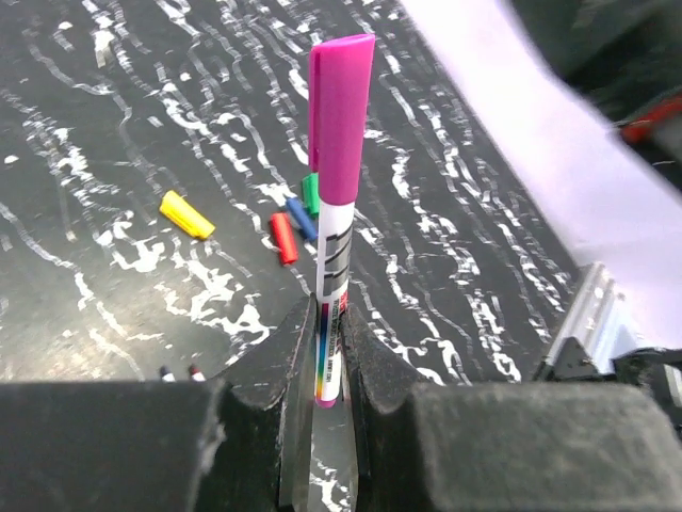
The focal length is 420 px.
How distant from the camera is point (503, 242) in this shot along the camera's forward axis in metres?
0.540

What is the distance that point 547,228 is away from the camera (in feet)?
2.042

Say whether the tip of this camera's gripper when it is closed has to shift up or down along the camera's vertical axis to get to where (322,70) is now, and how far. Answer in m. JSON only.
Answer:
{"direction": "up", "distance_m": 0.060}

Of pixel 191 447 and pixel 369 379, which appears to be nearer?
pixel 191 447

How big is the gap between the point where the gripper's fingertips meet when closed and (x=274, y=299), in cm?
18.6

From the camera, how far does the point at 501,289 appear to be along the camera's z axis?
502mm

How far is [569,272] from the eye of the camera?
0.613 meters

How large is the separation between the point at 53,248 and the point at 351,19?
452 mm

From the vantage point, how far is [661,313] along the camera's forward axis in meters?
0.641

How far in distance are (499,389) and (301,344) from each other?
2.89 inches

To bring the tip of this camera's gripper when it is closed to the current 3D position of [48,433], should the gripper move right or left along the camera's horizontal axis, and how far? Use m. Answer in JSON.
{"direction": "left", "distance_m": 0.020}

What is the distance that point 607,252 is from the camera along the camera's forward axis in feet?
2.122

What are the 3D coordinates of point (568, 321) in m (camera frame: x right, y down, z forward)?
(0.316, 0.085, 0.559)

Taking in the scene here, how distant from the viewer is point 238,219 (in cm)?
33.8

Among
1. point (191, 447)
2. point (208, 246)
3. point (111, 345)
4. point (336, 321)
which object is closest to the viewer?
point (191, 447)

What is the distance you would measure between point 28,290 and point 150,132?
0.146 m

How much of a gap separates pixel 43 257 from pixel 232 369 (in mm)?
229

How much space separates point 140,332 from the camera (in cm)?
26.8

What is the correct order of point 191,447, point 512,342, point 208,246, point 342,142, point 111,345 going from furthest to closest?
point 512,342 > point 208,246 > point 111,345 > point 342,142 > point 191,447

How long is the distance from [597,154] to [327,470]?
0.570 m

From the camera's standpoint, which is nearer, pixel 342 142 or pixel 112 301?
pixel 342 142

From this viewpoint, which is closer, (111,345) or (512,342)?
(111,345)

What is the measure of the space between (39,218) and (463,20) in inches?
24.47

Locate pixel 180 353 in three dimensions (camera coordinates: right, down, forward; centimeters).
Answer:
(-10.2, 6.3, 27.7)

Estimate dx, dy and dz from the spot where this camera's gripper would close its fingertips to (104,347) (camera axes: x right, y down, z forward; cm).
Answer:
(-13.8, 3.5, 10.5)

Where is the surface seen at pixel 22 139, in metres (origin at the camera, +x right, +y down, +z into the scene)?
(-0.203, -0.078, 0.270)

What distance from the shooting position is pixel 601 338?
0.591 m
